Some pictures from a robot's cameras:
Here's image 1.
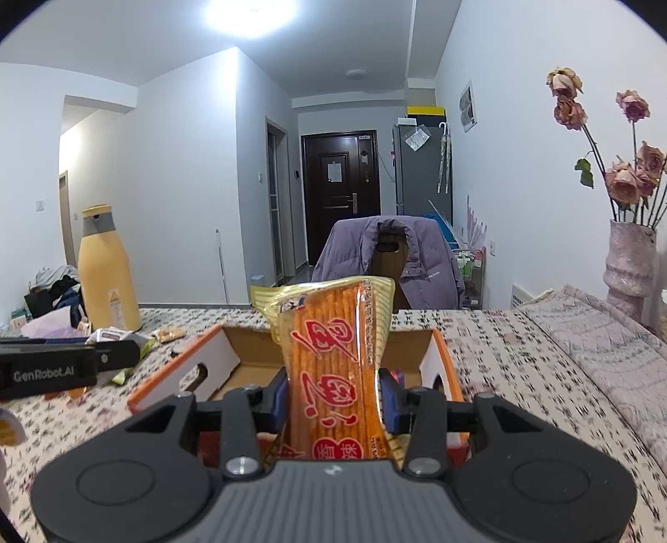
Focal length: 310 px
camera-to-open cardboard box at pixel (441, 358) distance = 34.8 centimetres.
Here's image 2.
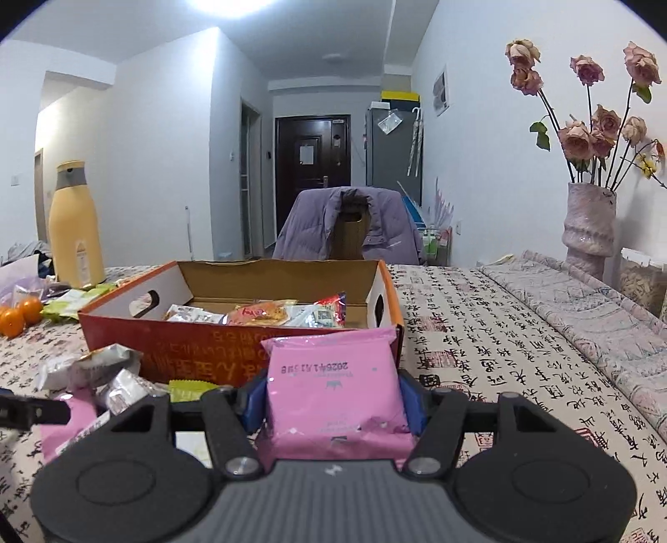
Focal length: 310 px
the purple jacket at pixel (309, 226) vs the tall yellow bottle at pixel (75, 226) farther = The purple jacket.
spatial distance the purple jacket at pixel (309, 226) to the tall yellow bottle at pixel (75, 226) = 88.7 centimetres.
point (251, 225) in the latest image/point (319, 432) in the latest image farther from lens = Point (251, 225) in the latest image.
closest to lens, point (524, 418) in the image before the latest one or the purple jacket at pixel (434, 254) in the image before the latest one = Point (524, 418) in the image before the latest one.
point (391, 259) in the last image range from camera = 120.7 centimetres.
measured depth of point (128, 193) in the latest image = 255.9 centimetres.
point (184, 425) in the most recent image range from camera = 8.1 centimetres.
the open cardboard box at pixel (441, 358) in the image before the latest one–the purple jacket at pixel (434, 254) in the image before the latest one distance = 90.7 centimetres.
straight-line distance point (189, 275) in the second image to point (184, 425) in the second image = 43.8 centimetres.
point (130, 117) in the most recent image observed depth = 227.7 centimetres.
